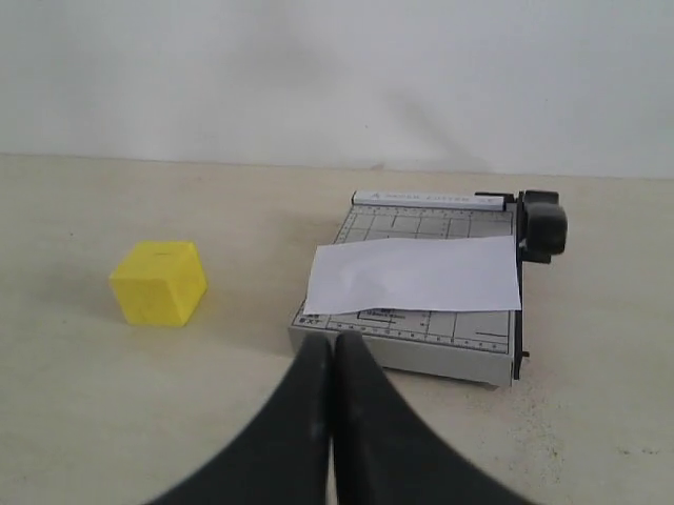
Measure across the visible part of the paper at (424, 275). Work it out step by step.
Actual size ≈ 18.3 cm
Edge pixels: (310, 278), (516, 273)
Size in the image = √((516 − 310)² + (278 − 273)²) = 206 px
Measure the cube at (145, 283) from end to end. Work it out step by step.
Actual size ≈ 9.4 cm
Edge pixels: (110, 283), (206, 283)
Size in the image = 206 − 110 = 96 px
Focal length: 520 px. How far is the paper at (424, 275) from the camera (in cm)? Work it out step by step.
Distance from the camera = focal length × actual size / size in the image = 520 × 18.3 / 206 = 46.2 cm
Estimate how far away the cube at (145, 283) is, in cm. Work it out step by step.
Distance from the camera = focal length × actual size / size in the image = 520 × 9.4 / 96 = 50.9 cm
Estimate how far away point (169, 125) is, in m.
0.827
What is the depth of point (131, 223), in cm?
70.4
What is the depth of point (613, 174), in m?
0.641
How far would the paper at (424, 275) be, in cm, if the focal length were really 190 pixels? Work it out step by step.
Distance from the camera = focal length × actual size / size in the image = 190 × 18.3 / 206 = 16.9 cm
